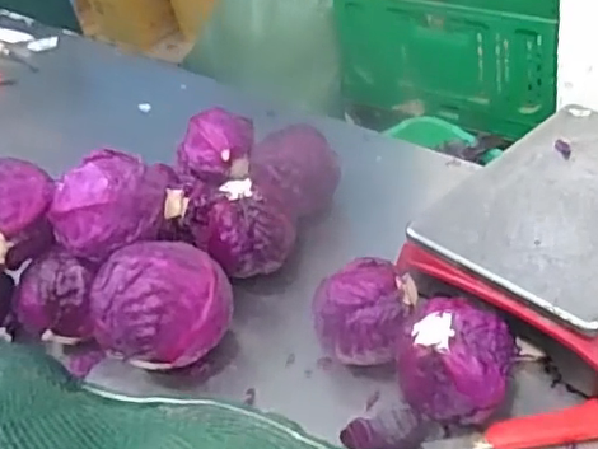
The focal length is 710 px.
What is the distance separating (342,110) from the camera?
1.878 metres

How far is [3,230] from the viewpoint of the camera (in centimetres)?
75.4

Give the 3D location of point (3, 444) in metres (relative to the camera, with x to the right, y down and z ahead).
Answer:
(-0.224, 0.168, 0.588)

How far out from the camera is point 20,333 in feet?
2.727

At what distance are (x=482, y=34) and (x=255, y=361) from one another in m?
0.981

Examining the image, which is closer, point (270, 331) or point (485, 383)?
point (485, 383)

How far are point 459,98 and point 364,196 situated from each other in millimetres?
678

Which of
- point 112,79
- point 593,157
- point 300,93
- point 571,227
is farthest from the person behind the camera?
point 300,93

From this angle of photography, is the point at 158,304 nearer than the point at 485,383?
No

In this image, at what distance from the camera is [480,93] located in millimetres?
1517

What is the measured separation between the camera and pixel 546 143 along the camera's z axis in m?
0.758

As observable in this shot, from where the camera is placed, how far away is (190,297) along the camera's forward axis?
27.26 inches

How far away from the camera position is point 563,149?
2.450 ft

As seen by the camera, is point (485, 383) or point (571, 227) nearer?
point (485, 383)

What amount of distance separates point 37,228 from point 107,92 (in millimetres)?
660

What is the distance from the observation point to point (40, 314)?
76.5 centimetres

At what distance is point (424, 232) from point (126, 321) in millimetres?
292

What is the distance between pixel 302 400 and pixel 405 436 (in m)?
0.114

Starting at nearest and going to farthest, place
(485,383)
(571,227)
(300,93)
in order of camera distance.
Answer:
1. (485,383)
2. (571,227)
3. (300,93)

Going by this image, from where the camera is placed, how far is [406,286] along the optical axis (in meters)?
0.675

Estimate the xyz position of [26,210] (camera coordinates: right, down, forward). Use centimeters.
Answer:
(-27.3, -1.5, 76.8)

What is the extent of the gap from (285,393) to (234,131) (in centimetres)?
37.2

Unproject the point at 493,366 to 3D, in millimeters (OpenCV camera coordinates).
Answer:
(165, 121, 590)
